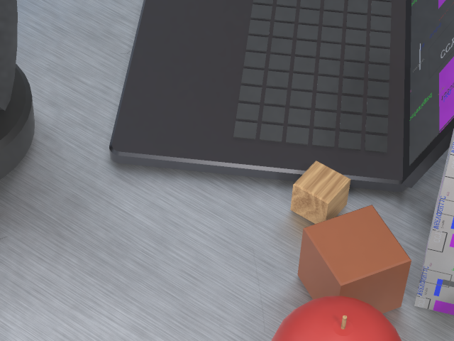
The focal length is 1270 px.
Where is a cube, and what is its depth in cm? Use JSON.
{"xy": [320, 193], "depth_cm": 86.5}
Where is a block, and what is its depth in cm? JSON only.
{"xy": [355, 260], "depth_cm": 79.8}
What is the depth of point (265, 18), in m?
1.009
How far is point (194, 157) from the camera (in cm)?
90.6
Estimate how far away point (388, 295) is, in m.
0.819
